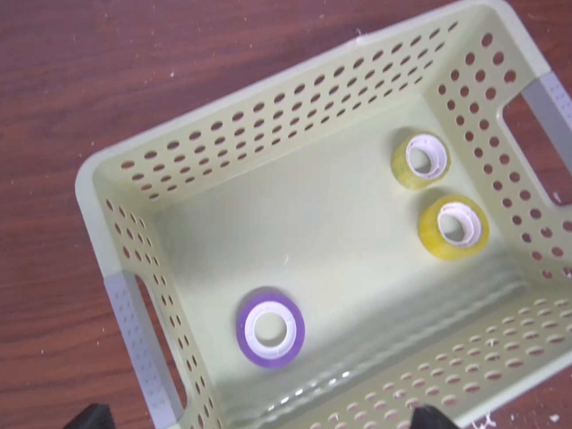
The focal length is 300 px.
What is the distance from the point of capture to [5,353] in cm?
21.0

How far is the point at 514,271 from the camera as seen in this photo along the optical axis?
0.273m

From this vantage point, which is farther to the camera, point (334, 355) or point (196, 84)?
point (196, 84)

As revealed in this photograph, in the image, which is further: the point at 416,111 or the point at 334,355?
the point at 416,111

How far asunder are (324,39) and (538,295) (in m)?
0.284

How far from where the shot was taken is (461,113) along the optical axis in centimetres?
28.6

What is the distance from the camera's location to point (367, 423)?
187 millimetres

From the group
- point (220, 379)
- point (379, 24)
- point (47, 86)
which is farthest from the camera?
point (379, 24)

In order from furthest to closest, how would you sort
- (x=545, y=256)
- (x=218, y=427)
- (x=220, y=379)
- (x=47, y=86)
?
(x=47, y=86)
(x=545, y=256)
(x=220, y=379)
(x=218, y=427)

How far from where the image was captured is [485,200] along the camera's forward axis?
0.927 feet

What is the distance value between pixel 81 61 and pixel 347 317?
0.330 metres

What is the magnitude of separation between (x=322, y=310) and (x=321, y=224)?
2.65 inches

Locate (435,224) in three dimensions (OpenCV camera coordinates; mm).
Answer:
(121, 9, 256)

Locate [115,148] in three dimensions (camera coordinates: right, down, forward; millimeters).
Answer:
(-102, -36, 174)

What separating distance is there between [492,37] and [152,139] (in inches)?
10.24

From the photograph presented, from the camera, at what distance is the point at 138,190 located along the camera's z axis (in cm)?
21.0

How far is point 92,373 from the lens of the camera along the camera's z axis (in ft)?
0.702

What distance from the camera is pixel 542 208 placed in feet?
0.806

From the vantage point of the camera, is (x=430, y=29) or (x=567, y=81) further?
(x=567, y=81)

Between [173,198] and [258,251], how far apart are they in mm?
81

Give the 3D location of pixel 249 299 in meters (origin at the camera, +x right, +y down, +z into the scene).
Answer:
(-0.030, 0.065, 0.233)

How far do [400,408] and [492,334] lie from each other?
0.326 ft

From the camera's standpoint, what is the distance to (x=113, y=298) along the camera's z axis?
0.151 metres
